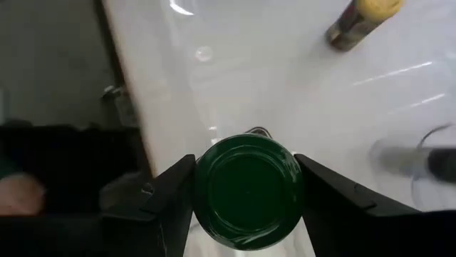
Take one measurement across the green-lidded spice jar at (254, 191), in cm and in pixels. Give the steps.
Physical size ≈ 4.3 cm
Edge pixels: (193, 191), (303, 191)
Size in the image = 303 − 193 = 110 px
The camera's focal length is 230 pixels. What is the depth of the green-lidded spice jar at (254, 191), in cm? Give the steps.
Distance from the camera = focal length × physical size / size in the image = 230 × 4.3 / 110 = 9.0 cm
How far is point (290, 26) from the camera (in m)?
0.379
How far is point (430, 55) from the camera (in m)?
0.368
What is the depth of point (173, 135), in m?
0.367
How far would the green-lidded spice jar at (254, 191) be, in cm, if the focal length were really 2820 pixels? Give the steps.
Distance from the camera = focal length × physical size / size in the image = 2820 × 4.3 / 110 = 110.2 cm
